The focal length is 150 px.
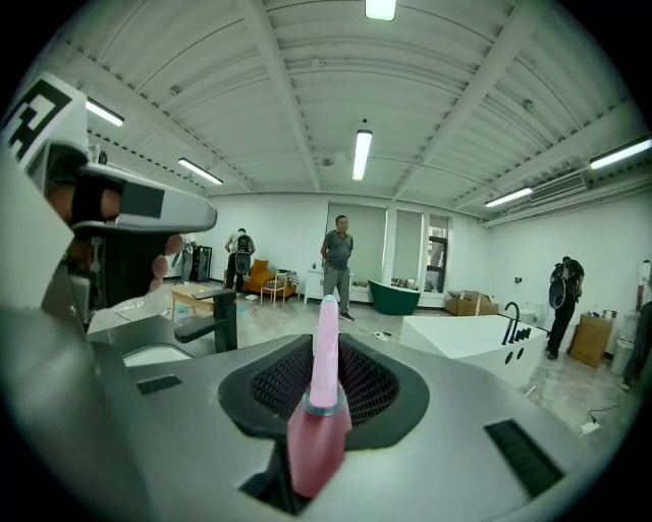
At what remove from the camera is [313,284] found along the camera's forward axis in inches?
130.90

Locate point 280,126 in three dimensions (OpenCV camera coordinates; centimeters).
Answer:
(-67.3, -197.0, 180.1)

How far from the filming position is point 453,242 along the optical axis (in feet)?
11.683

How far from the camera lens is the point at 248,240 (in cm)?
318.2

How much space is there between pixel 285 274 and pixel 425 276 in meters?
3.593

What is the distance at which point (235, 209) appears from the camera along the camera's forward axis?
4041mm

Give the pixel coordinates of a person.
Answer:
(338,255)

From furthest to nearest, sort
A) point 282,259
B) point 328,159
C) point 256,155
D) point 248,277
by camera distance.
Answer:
point 282,259 > point 248,277 > point 256,155 > point 328,159

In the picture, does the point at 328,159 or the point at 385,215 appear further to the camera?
the point at 385,215

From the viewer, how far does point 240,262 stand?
3037 mm

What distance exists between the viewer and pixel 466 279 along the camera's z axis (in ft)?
11.497

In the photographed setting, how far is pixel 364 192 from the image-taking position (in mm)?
3539

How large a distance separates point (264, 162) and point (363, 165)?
6.656 ft

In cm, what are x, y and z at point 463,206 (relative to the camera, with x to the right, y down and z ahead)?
(335.2, -132.2, 292.3)

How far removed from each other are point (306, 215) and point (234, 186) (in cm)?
232.2

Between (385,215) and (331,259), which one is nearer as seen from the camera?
(331,259)

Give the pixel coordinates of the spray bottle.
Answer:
(323, 383)

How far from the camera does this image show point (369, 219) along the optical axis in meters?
3.862

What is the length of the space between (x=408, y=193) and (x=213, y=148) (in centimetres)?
438.5
